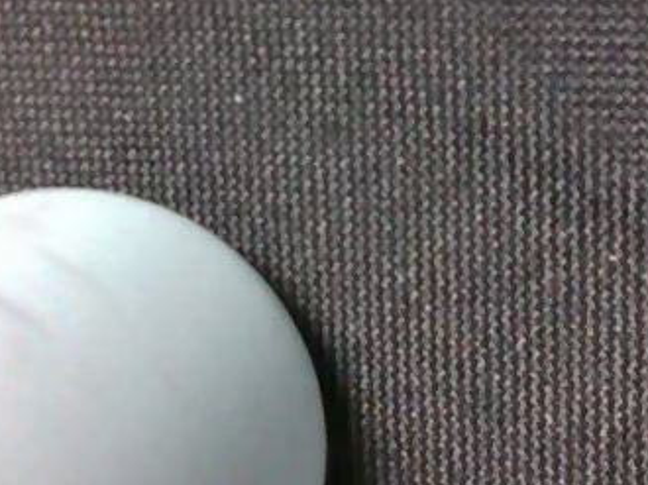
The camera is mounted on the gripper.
**What's the distance between point (515, 470) and point (307, 177) in cm?**
4.9

**Work out how far point (478, 444) is from the camera's viewpoint. Report lengths in cm.**
16.5

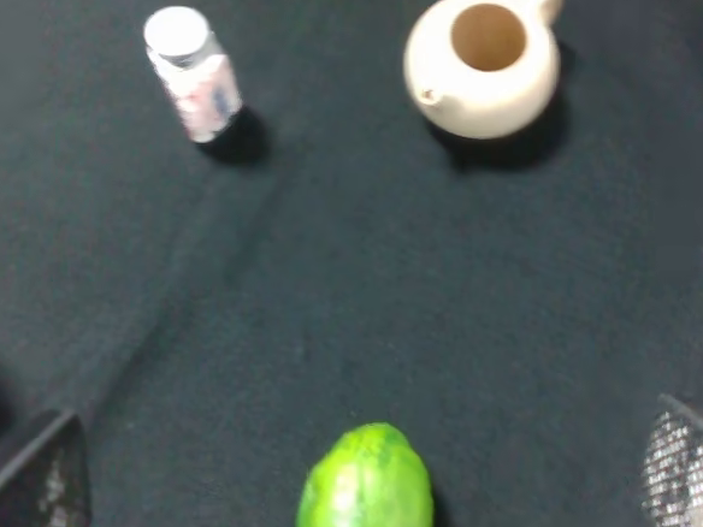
**What's the distance between point (460, 197) and point (419, 45) in cm?**
9.4

**Work out how far point (419, 45) is from the camera's viewpoint. Report lengths in cm.**
43.0

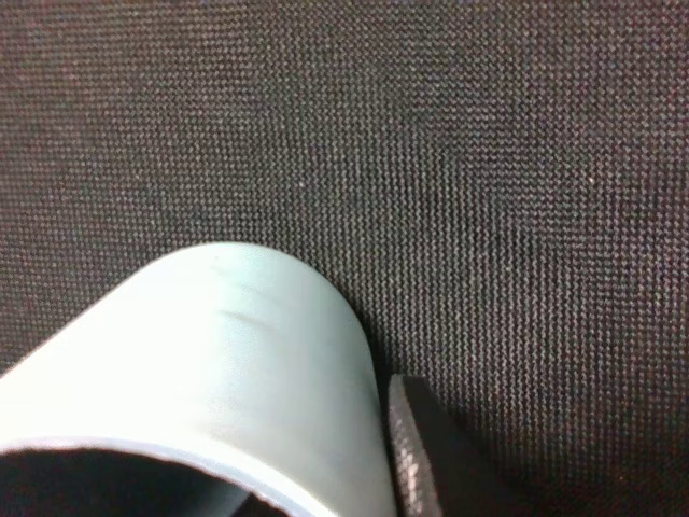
**What's the distance between point (520, 322) and point (599, 438) in cm?**
3.4

**Work out how far point (416, 299) is from the camera's viewpoint. Report lengths in cm.**
16.3

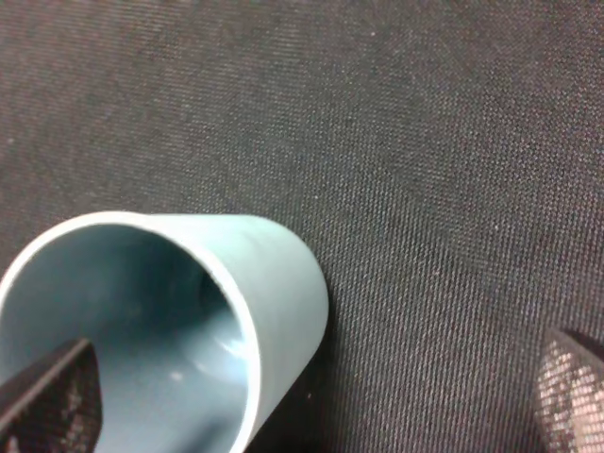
**What's the distance between point (243, 423) and point (439, 427) in cm?**
11.5

**Work out how far point (439, 427) is from the camera's viewpoint. Report lengths in cm.**
22.0

